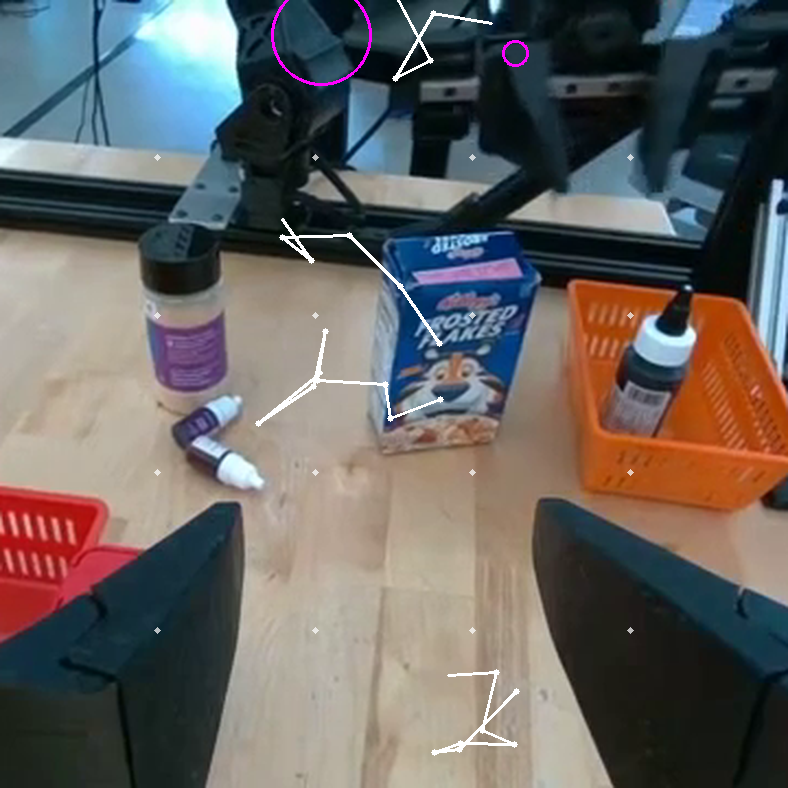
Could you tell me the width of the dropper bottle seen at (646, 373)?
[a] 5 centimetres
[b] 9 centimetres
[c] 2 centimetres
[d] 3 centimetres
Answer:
[d]
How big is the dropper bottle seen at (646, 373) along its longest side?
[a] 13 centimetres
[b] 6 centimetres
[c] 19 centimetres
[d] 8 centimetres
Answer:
[d]
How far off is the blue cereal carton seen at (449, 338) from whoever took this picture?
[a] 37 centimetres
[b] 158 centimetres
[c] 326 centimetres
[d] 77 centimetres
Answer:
[a]
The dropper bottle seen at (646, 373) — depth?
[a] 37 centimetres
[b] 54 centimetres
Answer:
[a]
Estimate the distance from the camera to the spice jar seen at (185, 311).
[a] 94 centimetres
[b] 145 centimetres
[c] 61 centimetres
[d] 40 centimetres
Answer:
[d]
